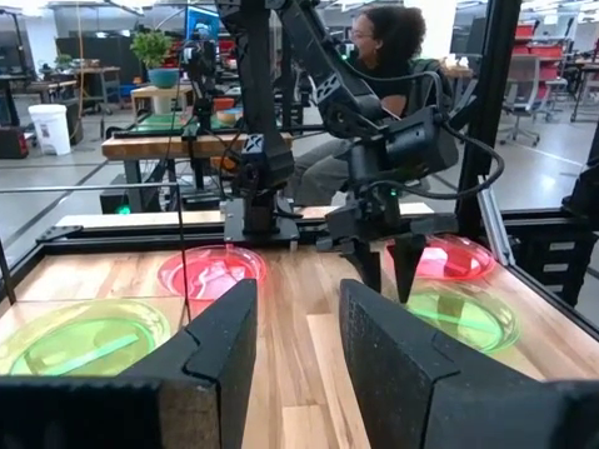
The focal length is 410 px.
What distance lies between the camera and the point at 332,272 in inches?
24.60

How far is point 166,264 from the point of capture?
0.629 meters

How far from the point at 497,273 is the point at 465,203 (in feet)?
0.472

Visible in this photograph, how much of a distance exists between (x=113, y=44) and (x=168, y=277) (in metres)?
5.025

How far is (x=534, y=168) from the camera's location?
3.878m

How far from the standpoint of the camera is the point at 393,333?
0.246ft

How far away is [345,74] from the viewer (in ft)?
1.771

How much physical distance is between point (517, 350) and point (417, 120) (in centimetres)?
28.2

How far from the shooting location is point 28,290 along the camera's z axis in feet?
1.802

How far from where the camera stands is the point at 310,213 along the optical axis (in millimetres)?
801

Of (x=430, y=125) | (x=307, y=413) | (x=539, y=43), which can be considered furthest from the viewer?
(x=539, y=43)

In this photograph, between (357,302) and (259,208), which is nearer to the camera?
(357,302)

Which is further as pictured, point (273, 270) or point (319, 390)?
point (273, 270)

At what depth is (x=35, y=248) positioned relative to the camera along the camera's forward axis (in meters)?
0.643

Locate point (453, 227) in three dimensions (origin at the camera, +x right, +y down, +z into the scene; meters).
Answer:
(0.180, 0.003, 0.492)

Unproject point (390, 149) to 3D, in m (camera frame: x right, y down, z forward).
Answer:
(0.109, -0.091, 0.500)

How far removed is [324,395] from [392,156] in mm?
284
